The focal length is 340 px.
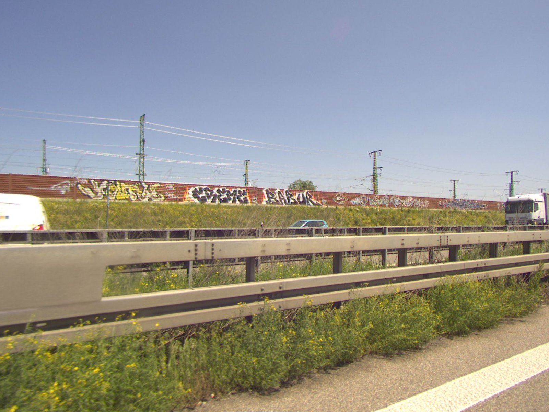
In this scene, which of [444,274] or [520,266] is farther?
[520,266]

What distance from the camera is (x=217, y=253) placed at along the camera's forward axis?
3456 millimetres

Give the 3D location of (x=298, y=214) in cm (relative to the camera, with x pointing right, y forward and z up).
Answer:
(285, 4167, -103)

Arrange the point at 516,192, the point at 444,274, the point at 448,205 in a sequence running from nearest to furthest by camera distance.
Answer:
the point at 444,274, the point at 516,192, the point at 448,205

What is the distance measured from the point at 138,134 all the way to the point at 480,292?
4551cm

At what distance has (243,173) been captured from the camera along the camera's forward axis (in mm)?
79340

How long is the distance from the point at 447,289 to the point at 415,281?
40cm

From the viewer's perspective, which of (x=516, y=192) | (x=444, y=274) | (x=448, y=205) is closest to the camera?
(x=444, y=274)

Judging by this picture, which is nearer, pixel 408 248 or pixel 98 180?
pixel 408 248

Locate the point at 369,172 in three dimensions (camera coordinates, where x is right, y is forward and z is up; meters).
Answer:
(18.66, 67.51, 6.35)

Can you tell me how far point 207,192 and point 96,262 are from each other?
3701 centimetres

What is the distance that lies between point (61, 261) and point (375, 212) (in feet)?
157

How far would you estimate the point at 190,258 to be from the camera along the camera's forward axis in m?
3.41

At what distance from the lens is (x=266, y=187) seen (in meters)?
43.5

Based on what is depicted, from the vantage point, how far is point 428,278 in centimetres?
485

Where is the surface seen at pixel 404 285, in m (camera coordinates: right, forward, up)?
(1.74, 4.61, -1.03)

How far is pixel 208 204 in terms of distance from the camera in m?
37.0

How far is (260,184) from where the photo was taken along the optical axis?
141 ft

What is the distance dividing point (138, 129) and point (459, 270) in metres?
45.1

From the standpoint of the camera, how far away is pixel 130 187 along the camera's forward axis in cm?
3460

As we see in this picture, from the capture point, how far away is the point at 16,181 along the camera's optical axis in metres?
29.5

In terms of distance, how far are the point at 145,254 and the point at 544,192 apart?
42523mm
